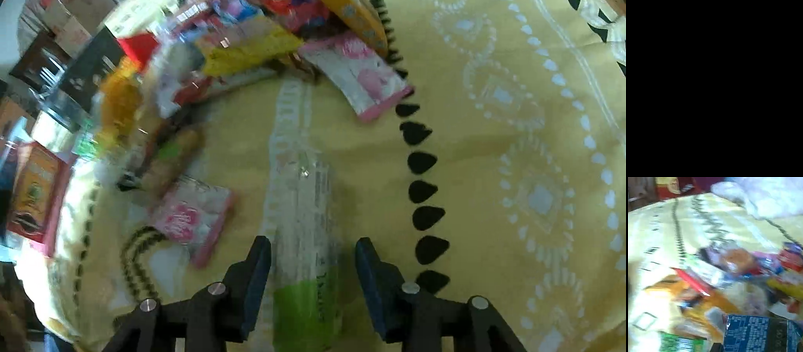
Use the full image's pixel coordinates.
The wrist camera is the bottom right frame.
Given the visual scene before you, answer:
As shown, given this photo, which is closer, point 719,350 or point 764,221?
point 719,350

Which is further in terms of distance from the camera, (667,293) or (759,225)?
(759,225)

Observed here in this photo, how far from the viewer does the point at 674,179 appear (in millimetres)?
1490

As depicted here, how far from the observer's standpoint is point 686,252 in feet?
1.725

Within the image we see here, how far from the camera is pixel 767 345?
0.092m

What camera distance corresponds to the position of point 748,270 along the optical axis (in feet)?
1.112

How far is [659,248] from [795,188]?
1.899 feet

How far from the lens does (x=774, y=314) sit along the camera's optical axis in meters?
0.262

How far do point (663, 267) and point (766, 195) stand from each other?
496mm

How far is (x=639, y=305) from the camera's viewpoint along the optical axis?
35.5cm

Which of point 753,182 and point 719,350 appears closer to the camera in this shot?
point 719,350

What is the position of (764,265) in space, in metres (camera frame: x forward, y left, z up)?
(0.348, -0.092, -0.001)

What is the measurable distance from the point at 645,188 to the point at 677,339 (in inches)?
74.02

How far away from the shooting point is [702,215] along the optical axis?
0.806 meters

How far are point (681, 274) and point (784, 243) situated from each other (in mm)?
325

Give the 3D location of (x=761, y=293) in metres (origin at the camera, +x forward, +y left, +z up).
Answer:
(0.305, -0.076, -0.048)

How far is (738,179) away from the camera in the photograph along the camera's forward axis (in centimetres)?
97.9
